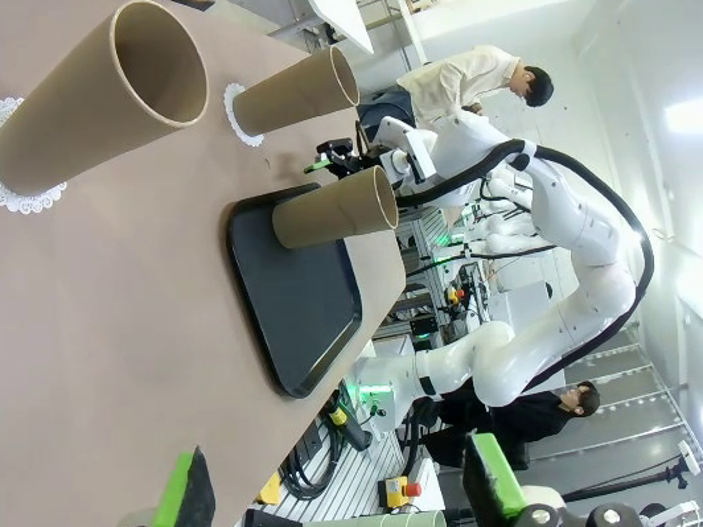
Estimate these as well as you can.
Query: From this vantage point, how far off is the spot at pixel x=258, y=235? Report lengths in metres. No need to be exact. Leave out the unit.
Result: 0.63
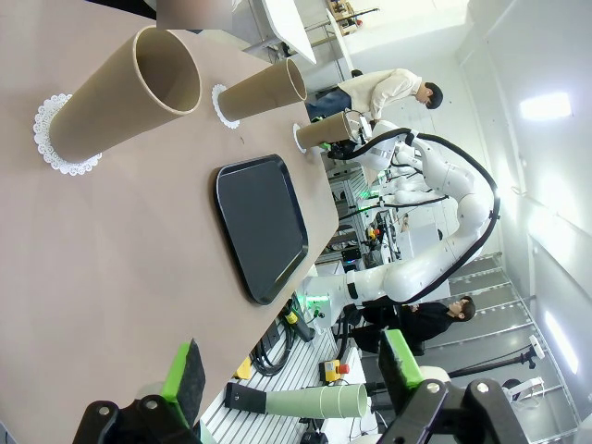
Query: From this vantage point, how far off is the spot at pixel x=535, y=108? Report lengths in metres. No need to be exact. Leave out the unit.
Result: 2.69
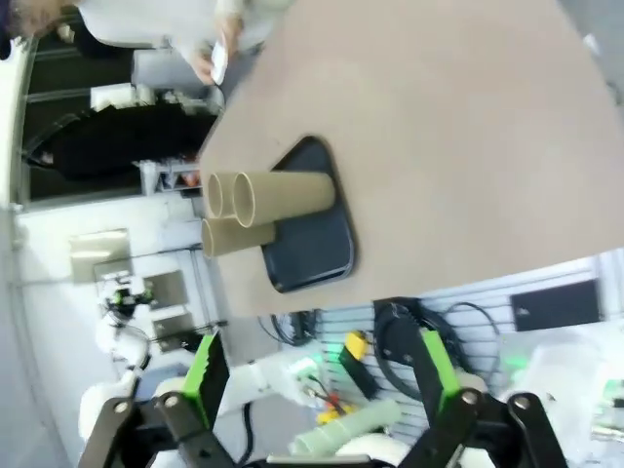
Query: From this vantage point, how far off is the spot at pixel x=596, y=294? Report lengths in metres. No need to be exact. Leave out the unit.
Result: 0.37
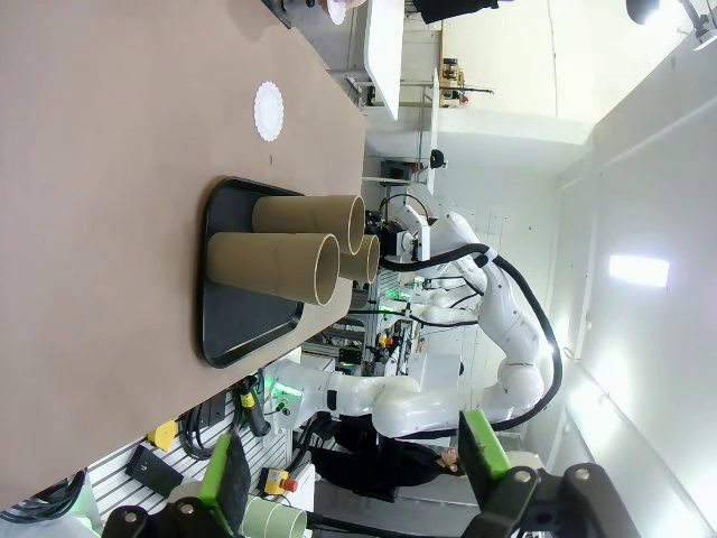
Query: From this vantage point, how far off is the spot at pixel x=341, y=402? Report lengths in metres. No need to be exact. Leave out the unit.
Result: 1.01
